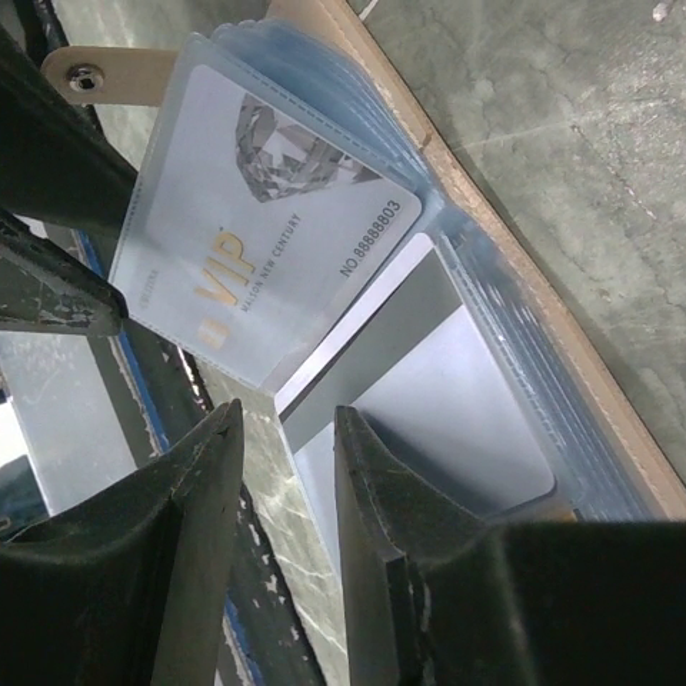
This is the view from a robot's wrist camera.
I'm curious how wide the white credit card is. 56 millimeters.
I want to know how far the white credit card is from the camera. 142 millimeters.
